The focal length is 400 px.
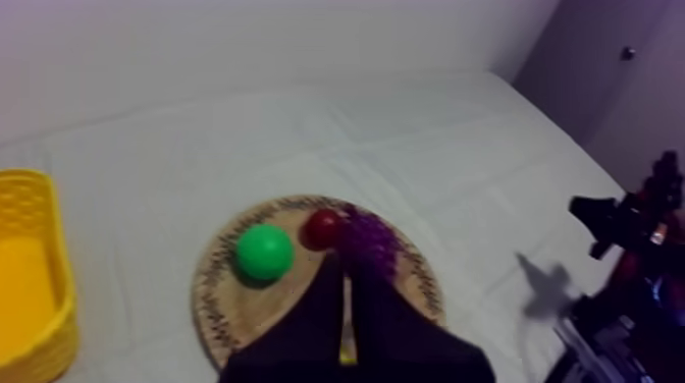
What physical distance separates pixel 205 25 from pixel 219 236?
1.192ft

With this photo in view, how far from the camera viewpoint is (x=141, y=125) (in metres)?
0.617

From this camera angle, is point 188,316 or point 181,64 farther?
point 181,64

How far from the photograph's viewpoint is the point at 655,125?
1.190 metres

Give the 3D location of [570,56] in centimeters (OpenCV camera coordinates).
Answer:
(94.5, -57.2, 136.3)

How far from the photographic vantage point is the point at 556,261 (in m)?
0.688

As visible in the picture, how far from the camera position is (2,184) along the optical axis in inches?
12.81

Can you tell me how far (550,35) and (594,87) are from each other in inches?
11.16

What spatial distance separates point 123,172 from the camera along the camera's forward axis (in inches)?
21.20

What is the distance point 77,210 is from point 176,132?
0.751 feet

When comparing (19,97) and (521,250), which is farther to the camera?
(521,250)

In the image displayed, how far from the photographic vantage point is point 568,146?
111.8cm

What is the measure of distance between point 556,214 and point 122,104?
36.15 inches

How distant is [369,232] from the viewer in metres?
0.552

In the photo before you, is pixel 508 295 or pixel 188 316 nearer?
pixel 188 316

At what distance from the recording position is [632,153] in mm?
1295

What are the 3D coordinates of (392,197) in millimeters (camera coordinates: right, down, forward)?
(89, 5, 688)
